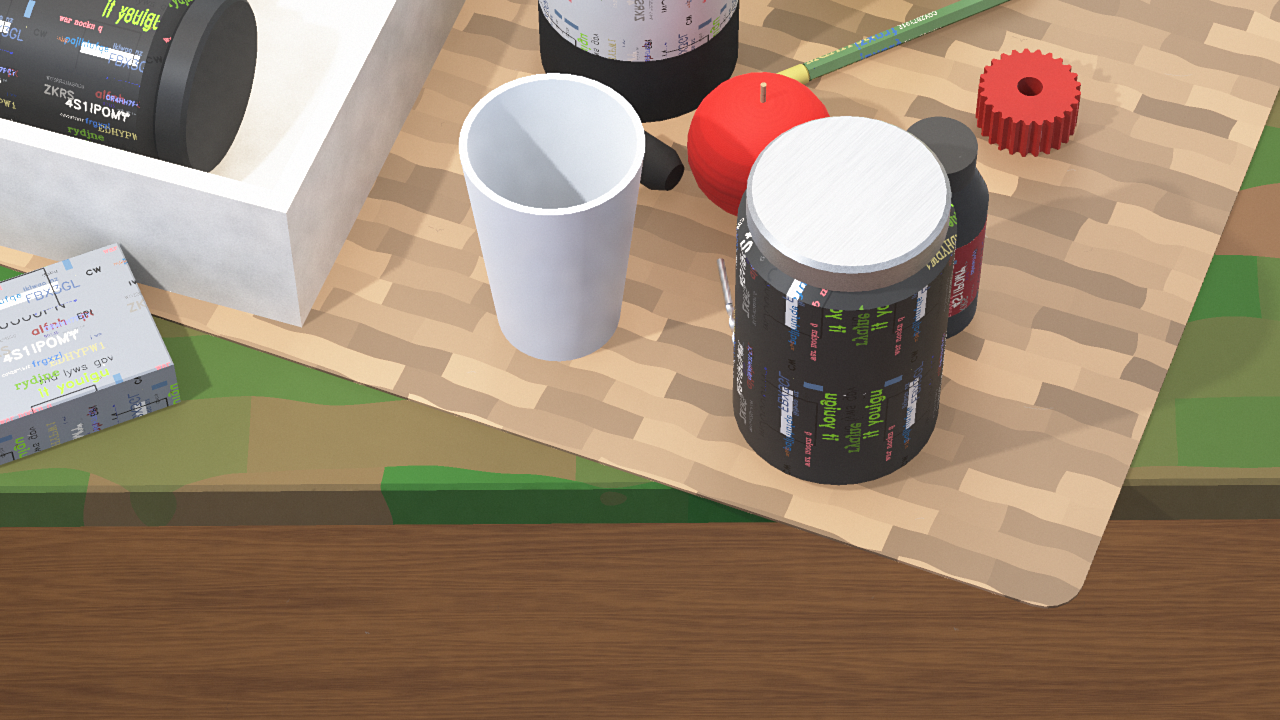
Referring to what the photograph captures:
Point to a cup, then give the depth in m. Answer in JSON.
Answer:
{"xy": [554, 166], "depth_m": 1.428}

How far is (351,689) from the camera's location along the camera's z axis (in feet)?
7.072

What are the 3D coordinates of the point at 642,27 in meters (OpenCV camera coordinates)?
(0.001, -0.140, 1.473)

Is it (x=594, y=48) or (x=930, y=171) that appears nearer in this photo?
(x=930, y=171)

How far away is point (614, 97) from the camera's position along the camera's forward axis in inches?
54.60

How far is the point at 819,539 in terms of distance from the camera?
2220mm

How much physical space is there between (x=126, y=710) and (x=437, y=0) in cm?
76.2

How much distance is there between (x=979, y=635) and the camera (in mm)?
2176

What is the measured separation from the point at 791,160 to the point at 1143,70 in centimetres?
27.4

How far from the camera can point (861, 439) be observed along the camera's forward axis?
1374 millimetres

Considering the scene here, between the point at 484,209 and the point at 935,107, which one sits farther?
the point at 935,107

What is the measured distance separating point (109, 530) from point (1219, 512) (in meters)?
0.990

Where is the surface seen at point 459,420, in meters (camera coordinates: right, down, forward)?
(-0.074, 0.025, 1.428)

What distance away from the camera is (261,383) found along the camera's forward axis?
1.440 m

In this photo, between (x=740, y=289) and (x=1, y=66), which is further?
(x=1, y=66)

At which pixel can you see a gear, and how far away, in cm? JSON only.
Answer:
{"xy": [1028, 102], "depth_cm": 150.0}

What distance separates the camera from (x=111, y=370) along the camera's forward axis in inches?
55.45

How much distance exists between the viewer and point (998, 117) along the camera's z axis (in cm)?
150.0

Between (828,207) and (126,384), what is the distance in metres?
0.302
